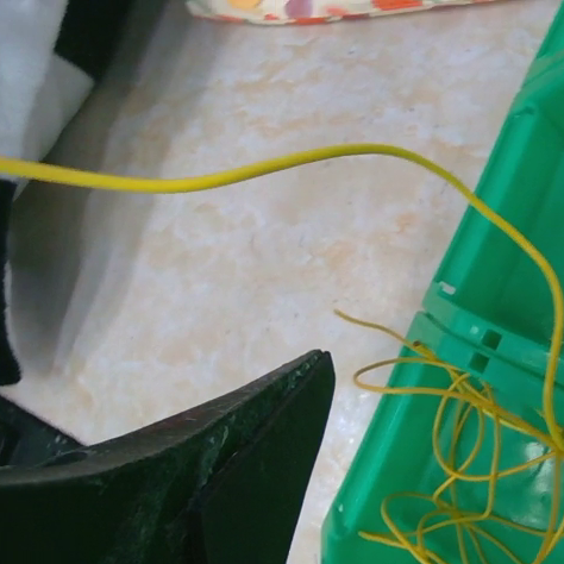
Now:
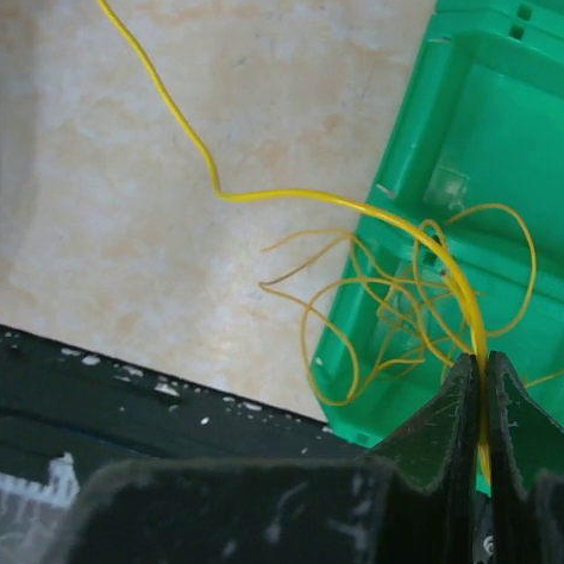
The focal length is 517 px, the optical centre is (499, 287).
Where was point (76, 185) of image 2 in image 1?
[159, 285]
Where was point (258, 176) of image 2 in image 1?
[322, 279]
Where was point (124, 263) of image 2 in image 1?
[177, 368]
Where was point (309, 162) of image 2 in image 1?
[377, 264]
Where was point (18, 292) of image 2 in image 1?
[81, 392]
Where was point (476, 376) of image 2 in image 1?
on the gripper
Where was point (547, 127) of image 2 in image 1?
out of view
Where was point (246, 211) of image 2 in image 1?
[304, 316]
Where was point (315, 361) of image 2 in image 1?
[337, 506]
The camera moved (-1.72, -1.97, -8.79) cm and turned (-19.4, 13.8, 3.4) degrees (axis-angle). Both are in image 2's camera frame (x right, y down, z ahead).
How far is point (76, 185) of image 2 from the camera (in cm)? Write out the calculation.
Same point in image 1: (159, 285)
Lens distortion: too large to triangulate
Estimated depth ≈ 35.8 cm
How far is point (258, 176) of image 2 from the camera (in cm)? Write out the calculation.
Same point in image 1: (322, 279)
Lens distortion: small
Corrected for the turn = (322, 279) rotated by (19.4, -13.8, -3.4) degrees = (142, 99)
Disparity in x = 142 − 258 = -116 px
Pixels from centre = 142 − 499 = -357 px
Depth = (focal length × move right − pixels from centre × move ahead) ÷ disparity = (517 × (-1.72) − (-357) × (-8.79)) ÷ (-116) = (-889.24 − 3138.03) ÷ (-116) = -4027.27 ÷ (-116) = 34.7 cm
